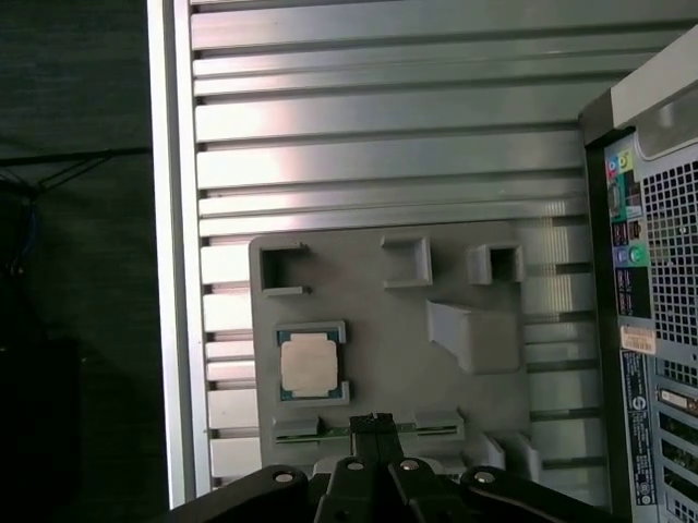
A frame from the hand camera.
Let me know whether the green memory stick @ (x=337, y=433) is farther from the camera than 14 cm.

Yes

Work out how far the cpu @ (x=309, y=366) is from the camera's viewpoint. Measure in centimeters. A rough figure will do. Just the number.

33

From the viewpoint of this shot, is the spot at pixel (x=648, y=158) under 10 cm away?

No

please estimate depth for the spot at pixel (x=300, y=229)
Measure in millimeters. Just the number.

360

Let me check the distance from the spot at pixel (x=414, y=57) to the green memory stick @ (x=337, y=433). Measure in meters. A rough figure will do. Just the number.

0.31

